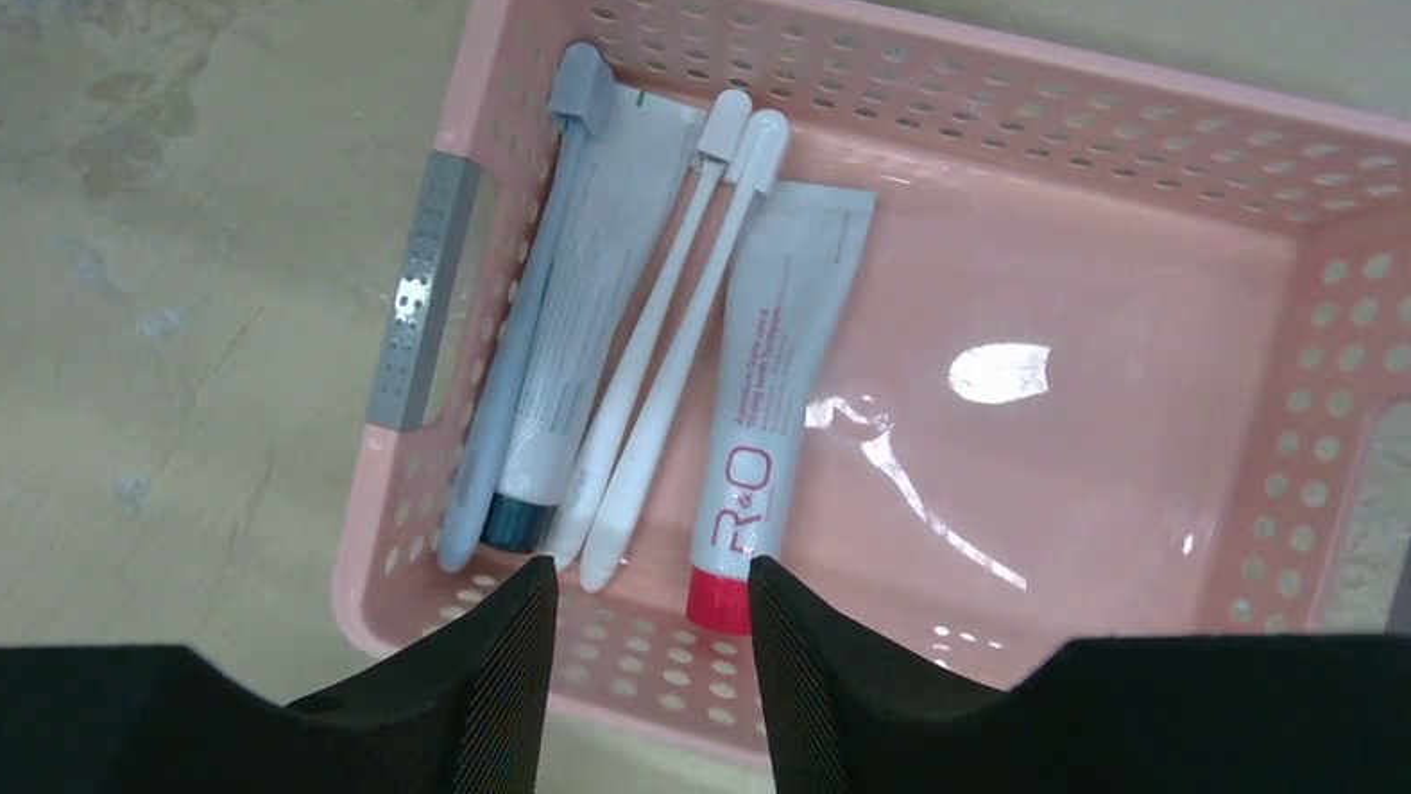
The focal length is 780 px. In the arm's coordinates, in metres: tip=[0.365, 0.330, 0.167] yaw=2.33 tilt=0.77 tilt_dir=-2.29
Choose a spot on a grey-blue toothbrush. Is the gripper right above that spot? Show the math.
Grey-blue toothbrush: at (520, 328)
Spot straight below the gripper: (692, 483)
Offset right in the image ~ -0.057 m
Offset up in the image ~ 0.056 m
Image right, in the arm's axes = (cos(yaw), sin(yaw)) = (cos(2.33), sin(2.33)) = (-0.688, 0.725)
Image up, in the arm's axes = (-sin(yaw), cos(yaw)) = (-0.725, -0.688)
Move = offset right * image right + offset up * image up = -0.057 * (-0.688, 0.725) + 0.056 * (-0.725, -0.688) = (-0.001, -0.080) m
Target = tip + move = (0.365, 0.330) + (-0.001, -0.080) = (0.364, 0.250) m
Length of the move = sqrt((-0.001)**2 + (-0.080)**2) = 0.080 m
Lined up (within 0.02 m)? 0.080 >= 0.02, so no
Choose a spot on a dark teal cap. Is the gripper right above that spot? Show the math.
Dark teal cap: at (514, 524)
Spot straight below the gripper: (692, 483)
Offset right in the image ~ -0.061 m
Offset up in the image ~ -0.011 m
Image right, in the arm's axes = (cos(yaw), sin(yaw)) = (cos(2.33), sin(2.33)) = (-0.688, 0.725)
Image up, in the arm's axes = (-sin(yaw), cos(yaw)) = (-0.725, -0.688)
Move = offset right * image right + offset up * image up = -0.061 * (-0.688, 0.725) + (-0.011) * (-0.725, -0.688) = (0.050, -0.037) m
Target = tip + move = (0.365, 0.330) + (0.050, -0.037) = (0.415, 0.293) m
Length of the move = sqrt(0.050**2 + (-0.037)**2) = 0.062 m
Lined up (within 0.02 m)? 0.062 >= 0.02, so no
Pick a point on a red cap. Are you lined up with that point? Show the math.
Red cap: at (718, 603)
Spot straight below the gripper: (692, 483)
Offset right in the image ~ 0.010 m
Offset up in the image ~ -0.039 m
Image right, in the arm's axes = (cos(yaw), sin(yaw)) = (cos(2.33), sin(2.33)) = (-0.688, 0.725)
Image up, in the arm's axes = (-sin(yaw), cos(yaw)) = (-0.725, -0.688)
Move = offset right * image right + offset up * image up = 0.010 * (-0.688, 0.725) + (-0.039) * (-0.725, -0.688) = (0.021, 0.034) m
Target = tip + move = (0.365, 0.330) + (0.021, 0.034) = (0.386, 0.364) m
Length of the move = sqrt(0.021**2 + 0.034**2) = 0.040 m
Lined up (within 0.02 m)? 0.040 >= 0.02, so no
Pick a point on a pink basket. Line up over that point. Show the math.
Pink basket: at (1057, 221)
Spot straight below the gripper: (692, 483)
Offset right in the image ~ 0.135 m
Offset up in the image ~ 0.095 m
Image right, in the arm's axes = (cos(yaw), sin(yaw)) = (cos(2.33), sin(2.33)) = (-0.688, 0.725)
Image up, in the arm's axes = (-sin(yaw), cos(yaw)) = (-0.725, -0.688)
Move = offset right * image right + offset up * image up = 0.135 * (-0.688, 0.725) + 0.095 * (-0.725, -0.688) = (-0.162, 0.033) m
Target = tip + move = (0.365, 0.330) + (-0.162, 0.033) = (0.203, 0.363) m
Length of the move = sqrt((-0.162)**2 + 0.033**2) = 0.165 m
Lined up already (within 0.02 m)? 0.165 >= 0.02, so no
